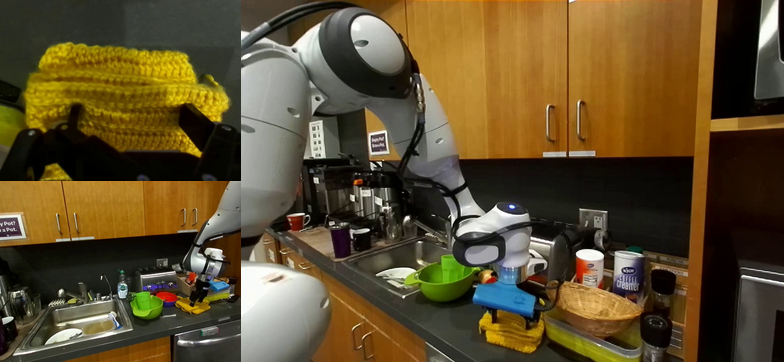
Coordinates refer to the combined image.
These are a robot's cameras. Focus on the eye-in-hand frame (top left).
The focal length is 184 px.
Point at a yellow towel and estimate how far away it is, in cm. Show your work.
Position in the image: (117, 95)
Edges: (24, 90), (228, 107)
Size in pixels = sqrt((228 - 24)^2 + (107 - 90)^2) = 205 px
Actual size ≈ 17.2 cm
Distance = focal length * actual size / size in pixels = 184 * 17.2 / 205 = 15.4 cm
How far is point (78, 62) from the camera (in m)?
0.152
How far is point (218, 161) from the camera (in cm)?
7.9
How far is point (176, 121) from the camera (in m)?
0.155
